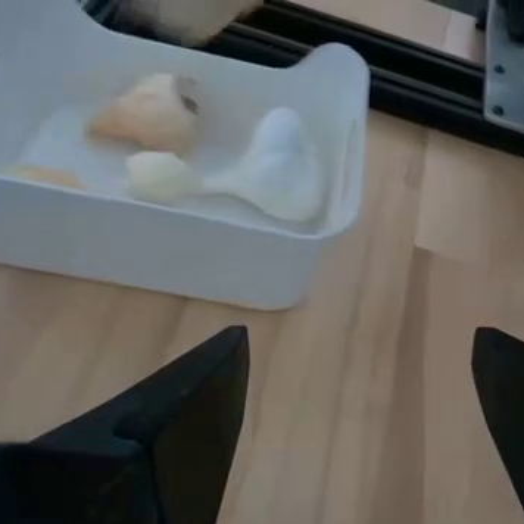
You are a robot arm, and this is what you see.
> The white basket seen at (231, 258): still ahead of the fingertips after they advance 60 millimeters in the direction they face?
Yep
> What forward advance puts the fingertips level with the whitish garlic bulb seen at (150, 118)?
182 millimeters
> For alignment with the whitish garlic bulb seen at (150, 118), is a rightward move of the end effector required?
Nope
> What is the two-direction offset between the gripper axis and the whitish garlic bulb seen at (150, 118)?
Left by 109 millimeters and up by 45 millimeters
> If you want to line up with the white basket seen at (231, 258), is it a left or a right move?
Left
